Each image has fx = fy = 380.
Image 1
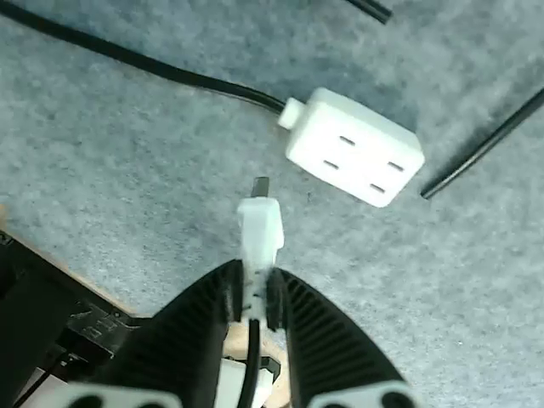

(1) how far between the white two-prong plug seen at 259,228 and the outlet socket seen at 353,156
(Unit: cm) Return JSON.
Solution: {"estimate_cm": 4.6}
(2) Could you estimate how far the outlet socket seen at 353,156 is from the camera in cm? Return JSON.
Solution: {"estimate_cm": 14.6}
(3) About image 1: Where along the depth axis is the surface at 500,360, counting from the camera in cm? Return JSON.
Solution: {"estimate_cm": 24.4}
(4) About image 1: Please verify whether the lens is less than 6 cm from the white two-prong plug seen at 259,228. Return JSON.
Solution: {"estimate": false}
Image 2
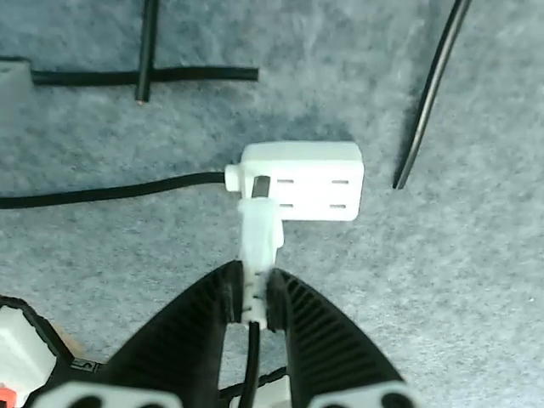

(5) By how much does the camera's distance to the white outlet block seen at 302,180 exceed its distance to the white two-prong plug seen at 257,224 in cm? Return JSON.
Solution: {"estimate_cm": 2.0}
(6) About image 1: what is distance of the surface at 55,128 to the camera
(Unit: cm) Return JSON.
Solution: {"estimate_cm": 17.0}
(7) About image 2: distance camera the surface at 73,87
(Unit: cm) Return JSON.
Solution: {"estimate_cm": 14.9}
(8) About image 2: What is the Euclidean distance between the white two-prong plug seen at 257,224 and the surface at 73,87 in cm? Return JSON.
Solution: {"estimate_cm": 9.1}
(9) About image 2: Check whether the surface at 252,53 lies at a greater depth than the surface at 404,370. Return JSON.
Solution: {"estimate": false}
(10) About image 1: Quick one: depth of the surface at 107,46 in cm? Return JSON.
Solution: {"estimate_cm": 14.6}
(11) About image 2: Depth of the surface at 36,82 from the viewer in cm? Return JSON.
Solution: {"estimate_cm": 14.6}
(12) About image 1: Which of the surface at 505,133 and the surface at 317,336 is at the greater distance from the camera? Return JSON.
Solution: {"estimate": "surface at 505,133"}
